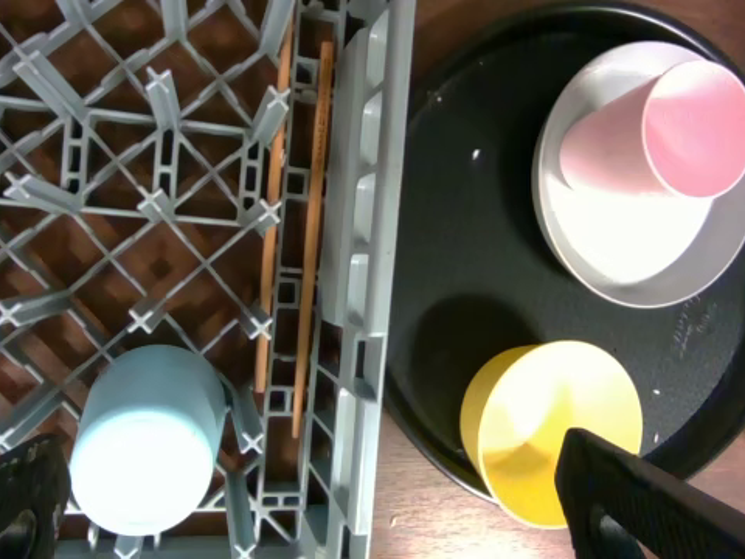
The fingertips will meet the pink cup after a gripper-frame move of twenty centimetres to the right, two centimetres up and twenty-two centimetres forward.
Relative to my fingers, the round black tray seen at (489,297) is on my right.
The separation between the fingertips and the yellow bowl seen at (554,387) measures thirty-one centimetres.
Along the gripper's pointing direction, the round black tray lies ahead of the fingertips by twenty-four centimetres.
